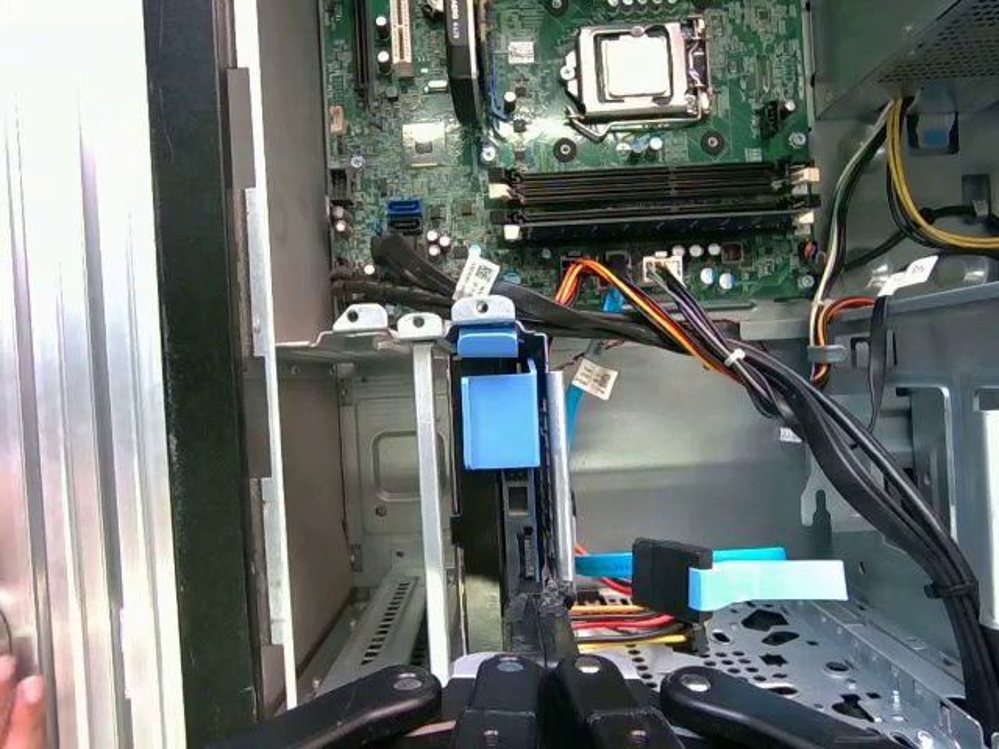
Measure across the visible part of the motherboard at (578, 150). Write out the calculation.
Actual size ≈ 24.3 cm
Opposite edges: (330, 150), (809, 150)
Size in pixels = 809 - 330 = 479 px
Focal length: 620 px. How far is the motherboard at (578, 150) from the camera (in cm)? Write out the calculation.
Distance = focal length × actual size / size in pixels = 620 × 24.3 / 479 = 31.5 cm
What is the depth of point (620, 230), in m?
0.29
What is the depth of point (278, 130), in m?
0.24
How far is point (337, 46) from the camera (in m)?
0.31
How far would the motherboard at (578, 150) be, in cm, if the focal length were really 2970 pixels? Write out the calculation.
Distance = focal length × actual size / size in pixels = 2970 × 24.3 / 479 = 150.7 cm
